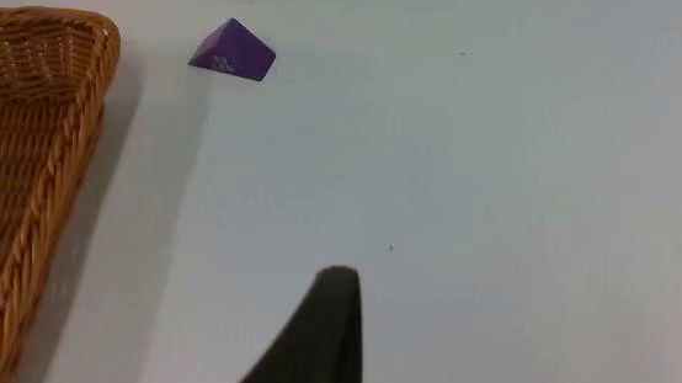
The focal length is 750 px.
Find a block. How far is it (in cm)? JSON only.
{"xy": [232, 51], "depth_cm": 52.1}
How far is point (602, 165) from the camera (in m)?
0.47
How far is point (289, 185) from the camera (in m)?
0.47
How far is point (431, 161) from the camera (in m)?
0.48
